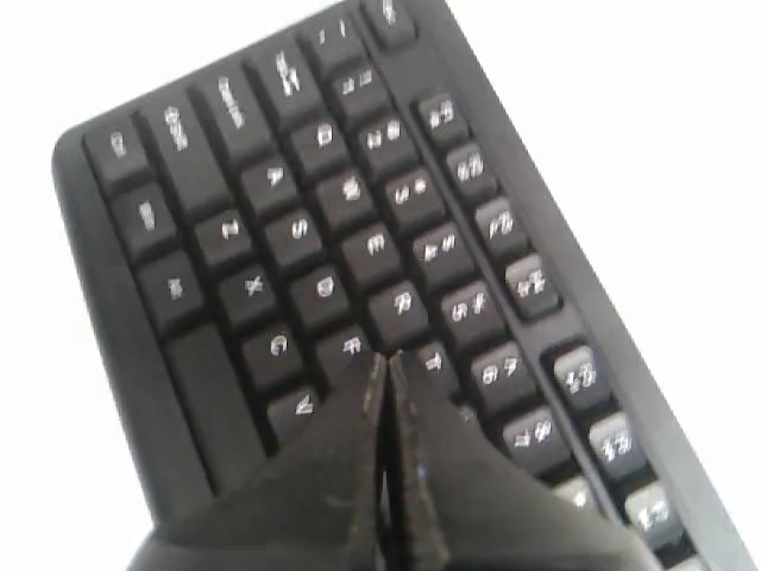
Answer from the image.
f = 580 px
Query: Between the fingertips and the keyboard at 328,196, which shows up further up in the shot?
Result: the keyboard at 328,196
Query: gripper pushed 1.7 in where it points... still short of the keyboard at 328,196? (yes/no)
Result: yes
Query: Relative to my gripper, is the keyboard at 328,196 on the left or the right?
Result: left
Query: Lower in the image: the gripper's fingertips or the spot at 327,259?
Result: the gripper's fingertips
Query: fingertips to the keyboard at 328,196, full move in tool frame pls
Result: left by 0.6 in; up by 1.2 in; forward by 2.9 in
